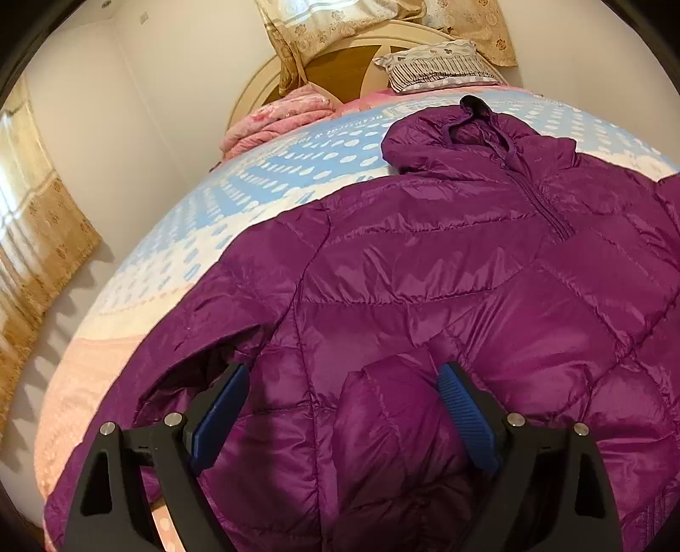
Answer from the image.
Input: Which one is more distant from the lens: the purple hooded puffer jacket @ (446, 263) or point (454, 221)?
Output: Point (454, 221)
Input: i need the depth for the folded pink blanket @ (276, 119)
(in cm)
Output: 98.5 cm
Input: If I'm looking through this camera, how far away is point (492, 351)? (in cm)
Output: 9.4 cm
